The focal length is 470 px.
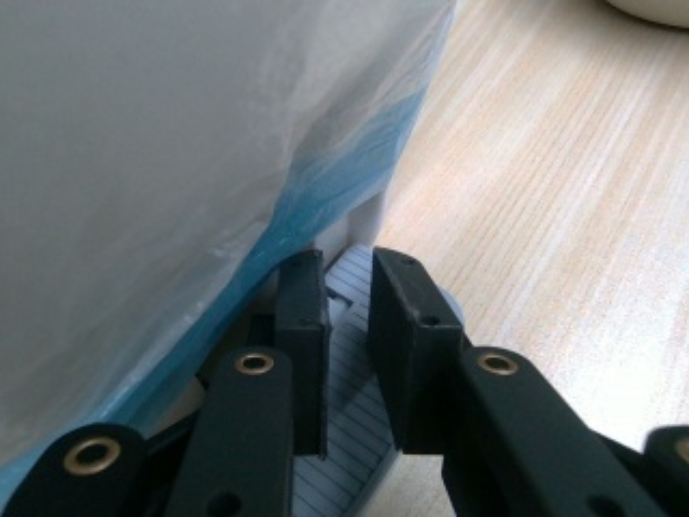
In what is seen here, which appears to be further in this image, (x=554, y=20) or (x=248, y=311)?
(x=554, y=20)

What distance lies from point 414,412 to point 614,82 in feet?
0.575

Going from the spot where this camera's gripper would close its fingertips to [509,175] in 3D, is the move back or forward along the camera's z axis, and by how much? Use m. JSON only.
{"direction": "forward", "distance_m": 0.047}

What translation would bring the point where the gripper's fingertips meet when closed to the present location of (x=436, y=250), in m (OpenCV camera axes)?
(0.027, -0.010, 0.028)

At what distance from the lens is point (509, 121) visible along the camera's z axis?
17.8 centimetres

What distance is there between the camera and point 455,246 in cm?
14.3

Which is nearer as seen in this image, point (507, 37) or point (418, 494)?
point (418, 494)

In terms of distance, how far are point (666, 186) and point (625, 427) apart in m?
0.085

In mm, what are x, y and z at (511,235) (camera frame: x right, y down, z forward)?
(50, -7, 146)

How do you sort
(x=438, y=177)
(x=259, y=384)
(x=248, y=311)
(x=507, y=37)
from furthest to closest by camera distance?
1. (x=507, y=37)
2. (x=438, y=177)
3. (x=248, y=311)
4. (x=259, y=384)

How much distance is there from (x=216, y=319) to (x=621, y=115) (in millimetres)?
166

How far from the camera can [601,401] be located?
0.115 meters

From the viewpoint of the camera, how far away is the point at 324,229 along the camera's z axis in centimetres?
10.2

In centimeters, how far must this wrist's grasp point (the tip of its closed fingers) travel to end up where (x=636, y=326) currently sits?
7.7

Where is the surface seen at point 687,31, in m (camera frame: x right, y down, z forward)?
(0.145, -0.097, 0.211)

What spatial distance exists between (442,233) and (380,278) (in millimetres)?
59

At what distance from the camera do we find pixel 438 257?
0.141 metres

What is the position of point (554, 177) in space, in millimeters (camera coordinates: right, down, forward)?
(69, -27, 160)

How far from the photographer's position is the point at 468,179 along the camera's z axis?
16.0cm

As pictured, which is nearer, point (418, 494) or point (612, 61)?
point (418, 494)

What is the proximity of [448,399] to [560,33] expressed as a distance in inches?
7.95

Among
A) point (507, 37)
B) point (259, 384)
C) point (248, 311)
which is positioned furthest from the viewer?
point (507, 37)

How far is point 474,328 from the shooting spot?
127mm

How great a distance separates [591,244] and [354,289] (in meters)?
0.079

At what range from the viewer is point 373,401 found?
0.091m

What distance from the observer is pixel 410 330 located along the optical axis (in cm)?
7.3

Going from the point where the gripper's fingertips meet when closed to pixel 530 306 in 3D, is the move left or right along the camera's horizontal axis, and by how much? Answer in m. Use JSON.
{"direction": "right", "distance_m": 0.050}
